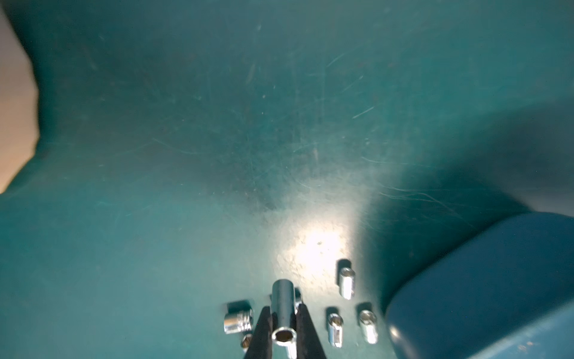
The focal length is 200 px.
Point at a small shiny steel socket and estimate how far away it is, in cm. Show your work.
Pixel: (345, 273)
Opposite edges: (347, 267), (347, 299)
Size in pixels = 299 - 267 = 32 px
True size ~ 2.5 cm
Depth = focal length * true size / size in pixels = 200 * 2.5 / 32 = 15.6 cm
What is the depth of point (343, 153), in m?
0.129
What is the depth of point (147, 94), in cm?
11.8
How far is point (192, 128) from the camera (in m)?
0.124
